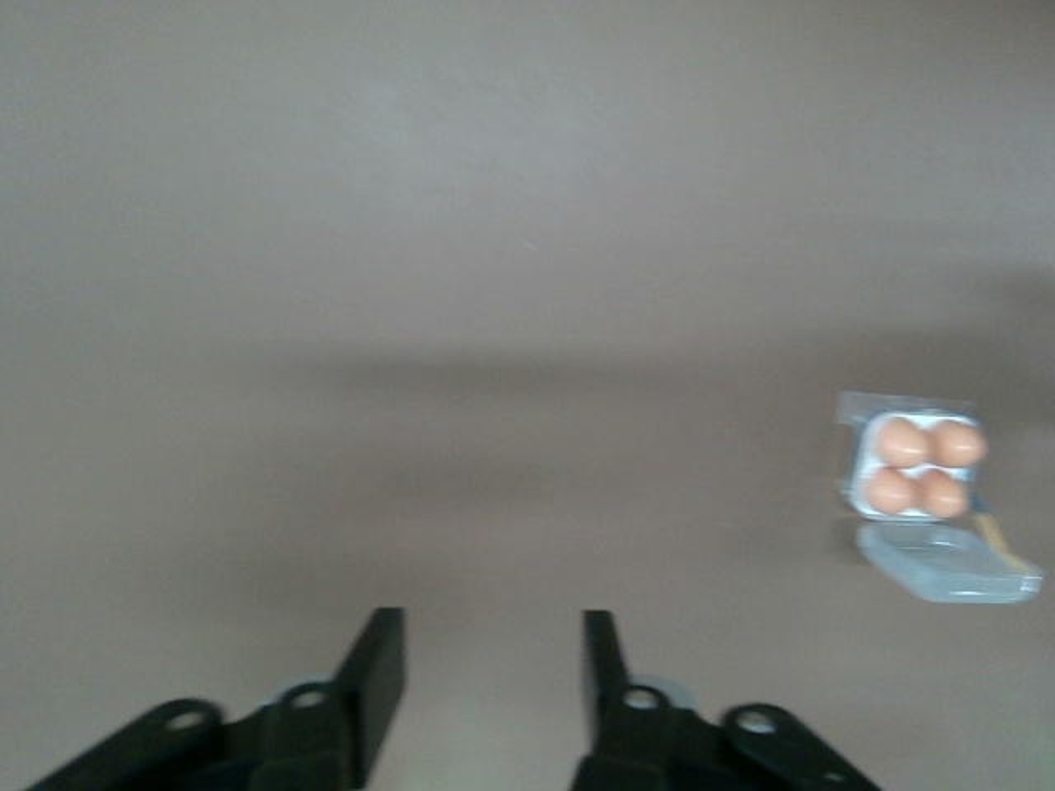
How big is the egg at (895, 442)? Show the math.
True span: about 4.2 cm
Edge pixels: (876, 442), (928, 442)
Span in pixels = 928 - 876 = 52 px
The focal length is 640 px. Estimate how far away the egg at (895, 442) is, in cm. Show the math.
Distance from the camera = focal length * true span / span in pixels = 640 * 4.2 / 52 = 51.7 cm
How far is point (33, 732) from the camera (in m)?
0.58
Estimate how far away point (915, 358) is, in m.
0.57
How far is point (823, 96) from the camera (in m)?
0.50
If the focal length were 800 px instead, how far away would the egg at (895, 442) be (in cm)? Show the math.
Distance from the camera = focal length * true span / span in pixels = 800 * 4.2 / 52 = 64.6 cm
